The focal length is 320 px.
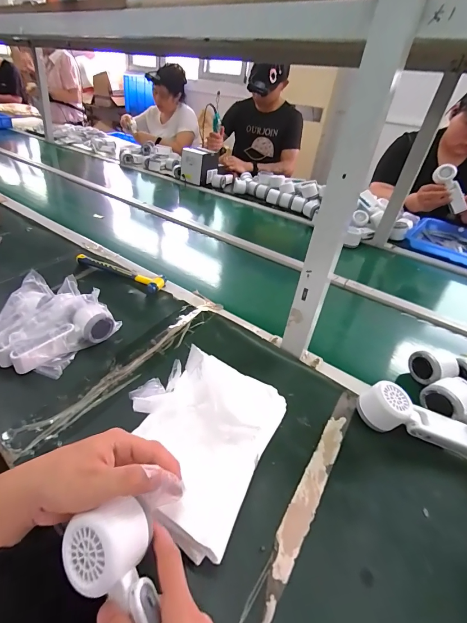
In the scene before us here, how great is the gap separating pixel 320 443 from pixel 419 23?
1.750 ft

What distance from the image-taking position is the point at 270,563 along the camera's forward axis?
0.38 m

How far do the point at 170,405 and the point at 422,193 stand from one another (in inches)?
45.66

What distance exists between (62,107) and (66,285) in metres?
2.31

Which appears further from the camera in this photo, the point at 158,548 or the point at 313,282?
the point at 313,282

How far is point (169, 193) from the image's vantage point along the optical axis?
1.50m

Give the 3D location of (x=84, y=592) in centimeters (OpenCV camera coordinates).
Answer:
(-11.8, 21.2, 26.4)

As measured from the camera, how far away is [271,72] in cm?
96.7

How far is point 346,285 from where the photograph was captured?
2.840 ft

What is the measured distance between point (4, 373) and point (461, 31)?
760 mm

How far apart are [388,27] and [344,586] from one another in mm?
600

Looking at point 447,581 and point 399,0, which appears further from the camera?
point 447,581

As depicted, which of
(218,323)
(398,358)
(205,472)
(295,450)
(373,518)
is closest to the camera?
(205,472)

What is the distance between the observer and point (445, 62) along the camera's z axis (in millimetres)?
775

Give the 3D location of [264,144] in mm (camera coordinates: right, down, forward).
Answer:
(164, -927, 1657)

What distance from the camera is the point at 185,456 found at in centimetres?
39.9

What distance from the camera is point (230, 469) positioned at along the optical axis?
0.41 metres

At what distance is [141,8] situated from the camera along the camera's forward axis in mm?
470

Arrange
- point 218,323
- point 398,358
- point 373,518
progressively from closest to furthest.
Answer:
point 373,518 < point 218,323 < point 398,358

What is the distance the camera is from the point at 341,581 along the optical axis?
0.39 m

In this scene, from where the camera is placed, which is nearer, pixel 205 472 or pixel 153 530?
pixel 153 530

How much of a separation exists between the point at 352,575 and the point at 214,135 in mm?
1481

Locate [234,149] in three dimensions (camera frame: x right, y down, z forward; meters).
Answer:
(-0.005, -0.945, 1.734)
